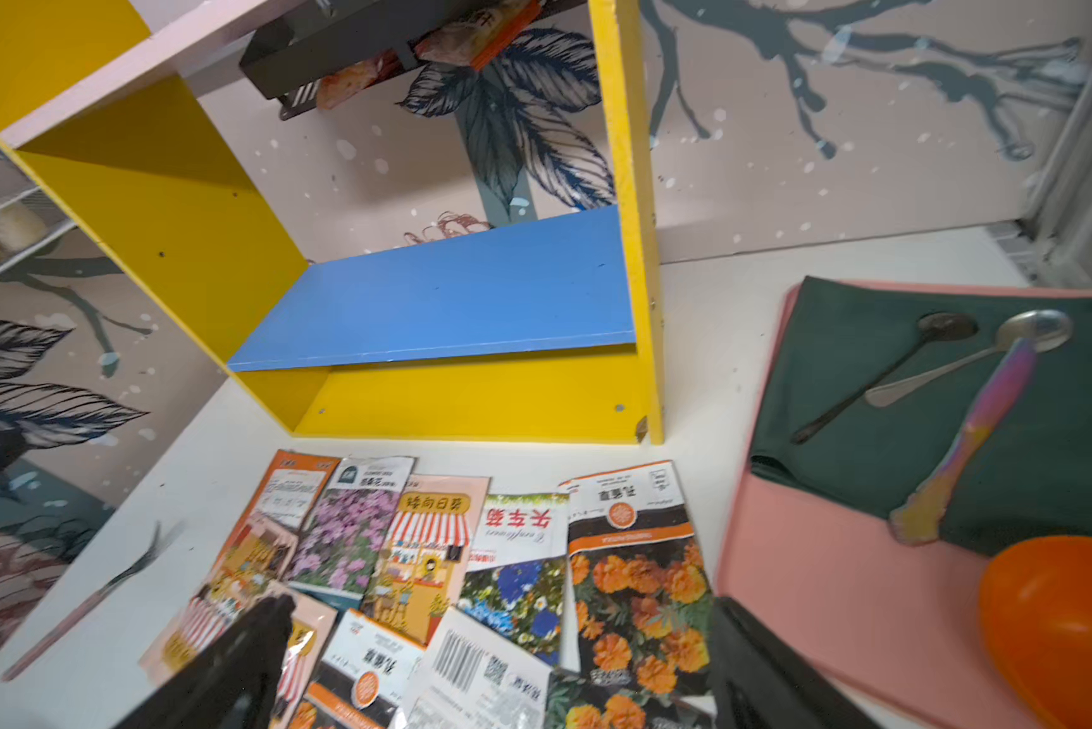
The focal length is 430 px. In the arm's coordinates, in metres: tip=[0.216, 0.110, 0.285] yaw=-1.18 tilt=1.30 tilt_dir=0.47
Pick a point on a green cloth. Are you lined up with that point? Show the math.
Green cloth: pixel (864, 449)
Spot straight below the gripper: below the image
Error right in the image ~ 0.240 m
Error up in the image ~ 0.186 m
Image right, in the arm's axes = (cos(yaw), sin(yaw)) = (cos(-1.18), sin(-1.18)) = (0.381, -0.925)
Image up, in the arm's axes = (-sin(yaw), cos(yaw)) = (0.925, 0.381)
Move = error right * image right + error up * image up = 0.240 * (0.381, -0.925) + 0.186 * (0.925, 0.381) = (0.263, -0.151) m
Target = tip + move = (0.216, 0.110) + (0.263, -0.151) = (0.479, -0.041) m
Length of the move = sqrt(0.263**2 + (-0.151)**2) = 0.303 m
Lined up (within 0.02 m)? 0.303 >= 0.02, so no
